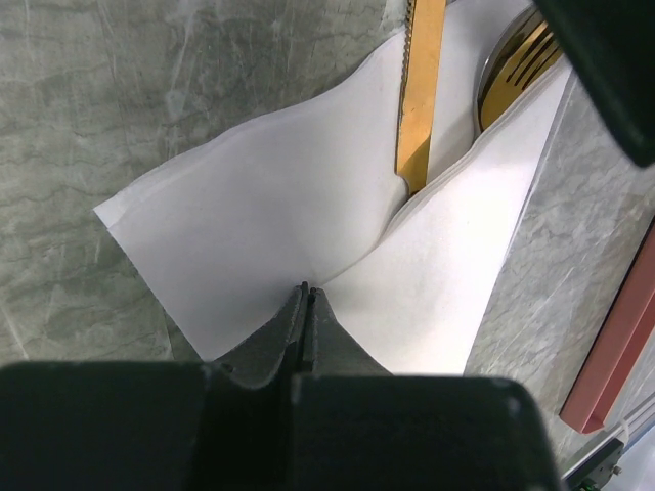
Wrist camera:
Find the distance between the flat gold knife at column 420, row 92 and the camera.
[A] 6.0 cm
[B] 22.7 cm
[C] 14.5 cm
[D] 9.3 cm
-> [C]
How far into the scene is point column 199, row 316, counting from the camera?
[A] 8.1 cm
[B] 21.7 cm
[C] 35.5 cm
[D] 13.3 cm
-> [D]
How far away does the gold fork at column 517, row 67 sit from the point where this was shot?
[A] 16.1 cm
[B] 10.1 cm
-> [A]
